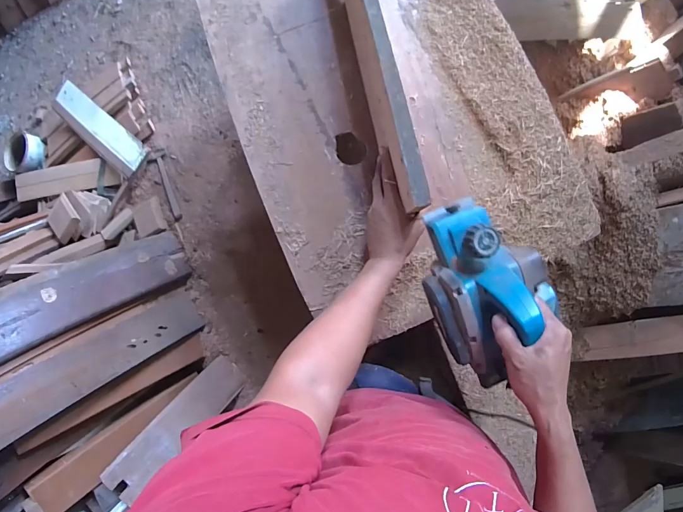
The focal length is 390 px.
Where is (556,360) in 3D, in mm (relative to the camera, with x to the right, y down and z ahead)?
(227, 112, 361)

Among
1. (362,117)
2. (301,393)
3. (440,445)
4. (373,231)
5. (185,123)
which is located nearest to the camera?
(440,445)

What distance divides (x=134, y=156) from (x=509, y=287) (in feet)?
4.50

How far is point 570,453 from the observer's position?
0.34 metres

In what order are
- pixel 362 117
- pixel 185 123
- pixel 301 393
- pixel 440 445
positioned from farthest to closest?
pixel 185 123
pixel 362 117
pixel 301 393
pixel 440 445

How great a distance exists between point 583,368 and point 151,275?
147.7cm

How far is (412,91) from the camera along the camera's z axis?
717 mm

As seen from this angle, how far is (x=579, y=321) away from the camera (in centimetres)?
103.9

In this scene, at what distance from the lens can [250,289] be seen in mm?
1429

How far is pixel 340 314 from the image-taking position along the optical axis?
0.48 m

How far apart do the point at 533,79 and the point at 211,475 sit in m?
0.88

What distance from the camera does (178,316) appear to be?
4.162 ft

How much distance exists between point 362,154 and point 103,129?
1.18m

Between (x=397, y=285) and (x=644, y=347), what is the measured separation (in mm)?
863

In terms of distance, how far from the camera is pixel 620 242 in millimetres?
878

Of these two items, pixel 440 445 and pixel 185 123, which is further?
pixel 185 123

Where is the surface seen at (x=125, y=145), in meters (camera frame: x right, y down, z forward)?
(-0.830, -0.417, 1.282)

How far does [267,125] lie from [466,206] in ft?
1.37

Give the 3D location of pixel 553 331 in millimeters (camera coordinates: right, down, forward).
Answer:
(228, 82, 375)

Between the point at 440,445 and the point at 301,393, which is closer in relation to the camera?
the point at 440,445

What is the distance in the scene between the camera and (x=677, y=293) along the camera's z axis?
0.78 metres

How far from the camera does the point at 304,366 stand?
1.382ft
